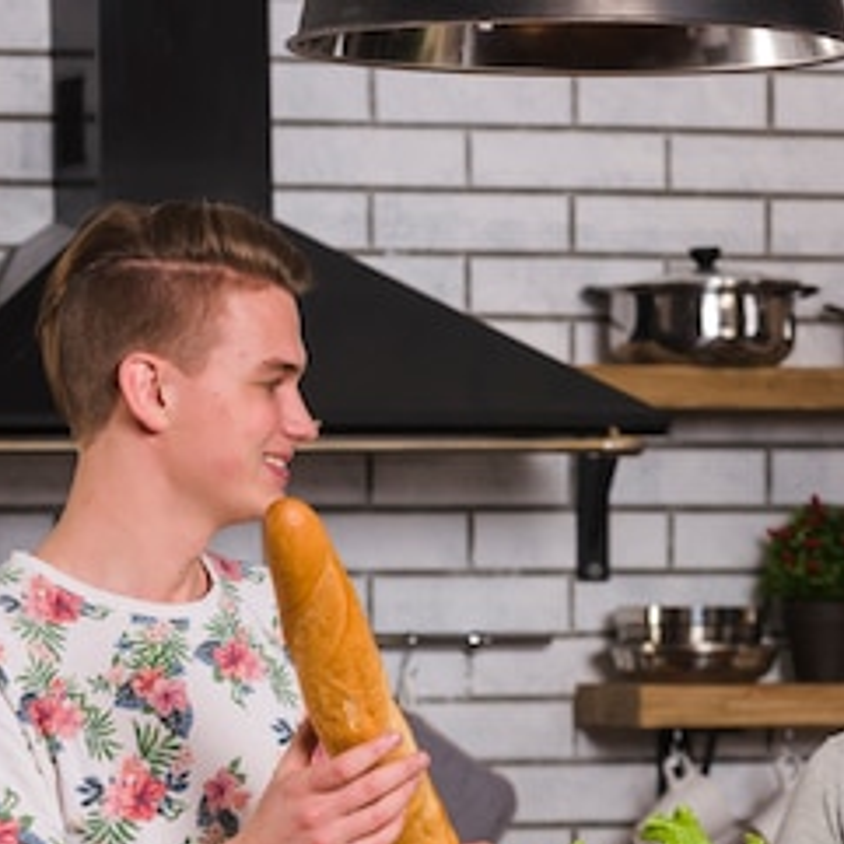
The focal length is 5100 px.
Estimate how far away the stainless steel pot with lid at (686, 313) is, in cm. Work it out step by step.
Edges: (584, 288), (812, 297)
True size ≈ 33.0 cm
Size in the image = √((812 - 584)² + (297 - 288)²) = 228 px
Depth = focal length × true size / size in the image = 5100 × 33.0 / 228 = 738.2 cm
